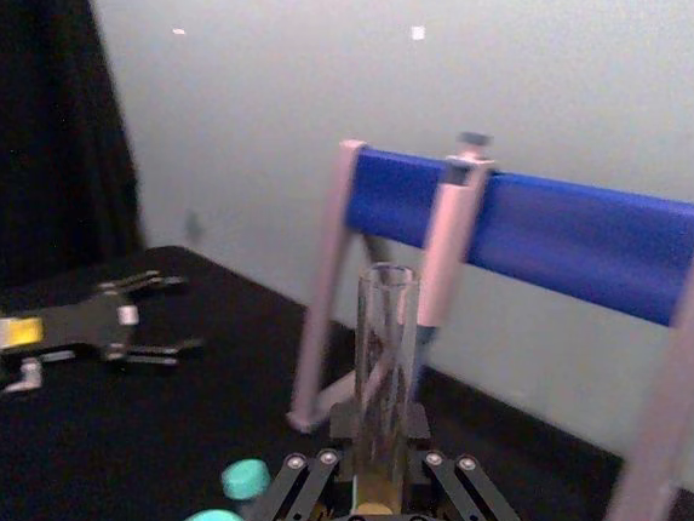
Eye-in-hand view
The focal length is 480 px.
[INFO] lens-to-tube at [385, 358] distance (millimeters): 126
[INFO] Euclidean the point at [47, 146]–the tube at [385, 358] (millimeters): 1003
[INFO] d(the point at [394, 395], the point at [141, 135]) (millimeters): 915
